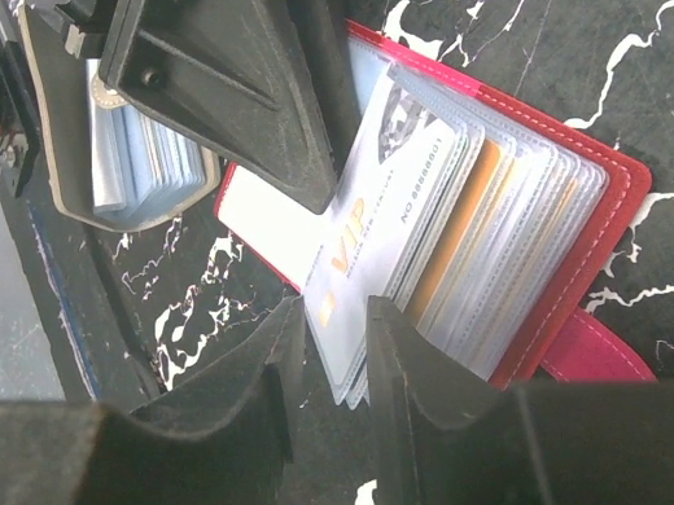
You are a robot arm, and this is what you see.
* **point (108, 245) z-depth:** 38.0cm.
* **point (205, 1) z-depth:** 17.2cm.
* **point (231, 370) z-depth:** 9.6cm.
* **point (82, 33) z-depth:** 17.2cm.
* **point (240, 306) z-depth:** 27.3cm.
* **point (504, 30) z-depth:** 16.3cm.
